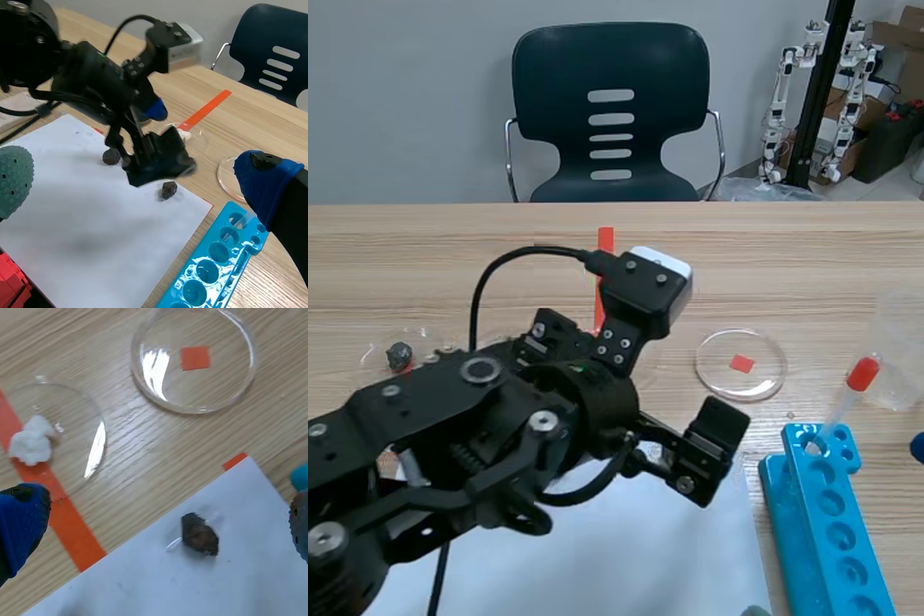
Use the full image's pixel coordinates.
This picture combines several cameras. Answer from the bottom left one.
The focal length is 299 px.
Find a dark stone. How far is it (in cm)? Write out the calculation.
Position in the image: (199, 533)
Edges: (199, 516), (199, 552)
Size in the image = 552 - 516 = 36 px
True size ≈ 2.1 cm
Distance from the camera = focal length × true size / size in the image = 299 × 2.1 / 36 = 17.4 cm
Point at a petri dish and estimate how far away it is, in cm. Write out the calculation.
Position in the image: (193, 357)
Edges: (131, 361), (257, 361)
Size in the image = 257 - 131 = 126 px
True size ≈ 9.4 cm
Distance from the camera = focal length × true size / size in the image = 299 × 9.4 / 126 = 22.3 cm
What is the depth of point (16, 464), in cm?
20.3
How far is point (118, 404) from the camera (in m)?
0.214
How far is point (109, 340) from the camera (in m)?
0.228
